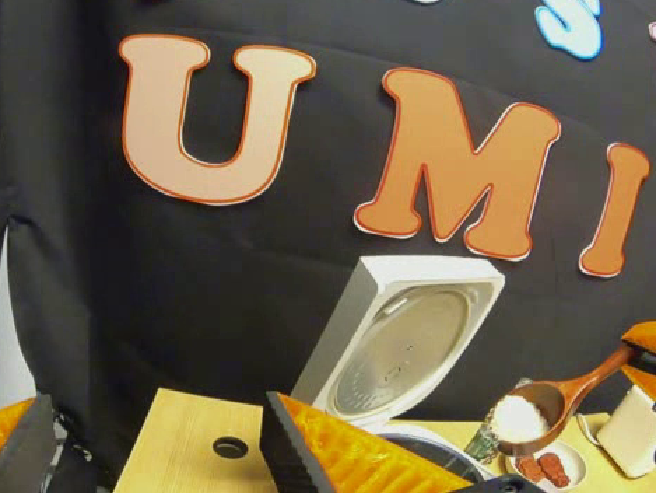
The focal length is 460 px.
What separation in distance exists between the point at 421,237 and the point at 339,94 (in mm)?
305

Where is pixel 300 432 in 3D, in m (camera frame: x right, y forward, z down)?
(-0.004, 0.129, 0.064)

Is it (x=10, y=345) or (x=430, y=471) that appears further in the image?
(x=10, y=345)

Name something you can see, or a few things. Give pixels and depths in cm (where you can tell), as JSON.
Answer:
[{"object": "white rice cooker", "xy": [411, 335], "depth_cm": 48.8}, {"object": "wooden spoon", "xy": [537, 411]}]

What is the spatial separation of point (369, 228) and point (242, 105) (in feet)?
1.04

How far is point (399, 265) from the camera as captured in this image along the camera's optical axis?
1.401ft

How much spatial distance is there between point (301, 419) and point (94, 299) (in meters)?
0.89

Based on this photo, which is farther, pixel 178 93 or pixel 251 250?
pixel 251 250

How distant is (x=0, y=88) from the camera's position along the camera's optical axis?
1.953 ft

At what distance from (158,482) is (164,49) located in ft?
2.56

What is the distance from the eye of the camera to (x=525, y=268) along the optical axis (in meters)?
0.83

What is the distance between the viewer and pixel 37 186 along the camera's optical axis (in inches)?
27.45

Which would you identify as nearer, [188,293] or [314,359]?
[314,359]

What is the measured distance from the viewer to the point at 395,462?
111mm

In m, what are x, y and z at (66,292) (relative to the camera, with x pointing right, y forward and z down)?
(-0.544, 0.825, 0.119)

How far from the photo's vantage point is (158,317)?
83.6cm

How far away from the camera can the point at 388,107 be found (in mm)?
717

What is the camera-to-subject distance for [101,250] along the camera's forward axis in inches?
32.02
